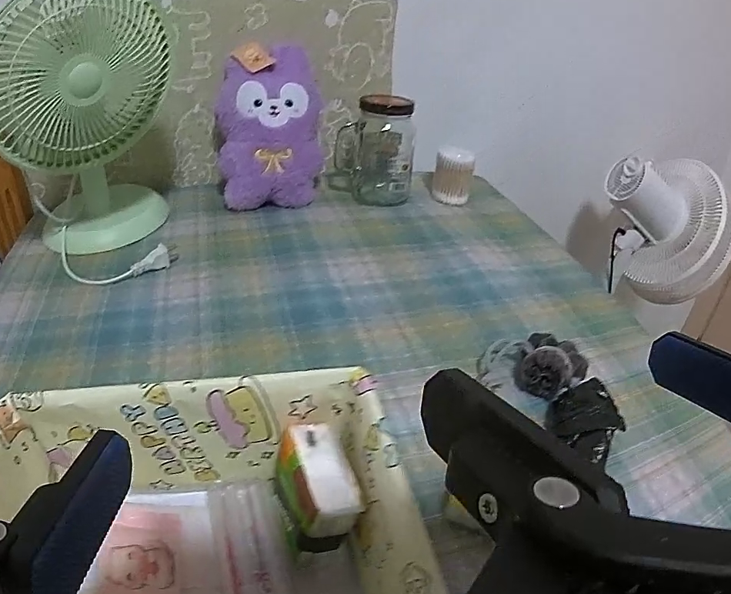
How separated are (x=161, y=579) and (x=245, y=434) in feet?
0.290

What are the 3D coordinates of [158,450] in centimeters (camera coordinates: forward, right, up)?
(22.4, -10.7, -8.2)

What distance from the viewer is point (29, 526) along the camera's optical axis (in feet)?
0.206

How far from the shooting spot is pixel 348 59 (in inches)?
24.43

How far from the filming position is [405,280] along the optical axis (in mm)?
489

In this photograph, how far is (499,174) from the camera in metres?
0.804

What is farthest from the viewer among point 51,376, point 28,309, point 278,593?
point 28,309

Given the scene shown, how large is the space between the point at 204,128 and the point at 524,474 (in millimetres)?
658

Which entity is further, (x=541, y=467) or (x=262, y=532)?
(x=262, y=532)

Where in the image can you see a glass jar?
[384,150]

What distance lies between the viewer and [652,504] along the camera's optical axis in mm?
281

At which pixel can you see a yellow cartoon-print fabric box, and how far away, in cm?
(184,408), 21.7 cm

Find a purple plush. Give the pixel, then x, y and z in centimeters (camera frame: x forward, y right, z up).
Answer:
(268, 131), at (55.2, -11.5, 20.6)

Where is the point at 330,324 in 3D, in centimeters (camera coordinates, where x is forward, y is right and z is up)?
(42.0, -3.1, -2.4)

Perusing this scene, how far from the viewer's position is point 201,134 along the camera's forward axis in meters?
0.617

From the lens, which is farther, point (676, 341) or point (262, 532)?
point (262, 532)

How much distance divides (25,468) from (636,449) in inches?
16.52

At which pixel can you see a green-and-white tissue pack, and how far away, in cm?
[318,481], 20.0 cm

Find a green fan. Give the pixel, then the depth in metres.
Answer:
(76, 115), 0.365 metres

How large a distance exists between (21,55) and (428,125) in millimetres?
580

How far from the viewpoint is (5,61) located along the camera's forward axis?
29.6cm

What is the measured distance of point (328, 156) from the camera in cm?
67.4

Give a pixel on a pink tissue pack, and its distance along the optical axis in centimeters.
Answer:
(141,585), 17.7 centimeters
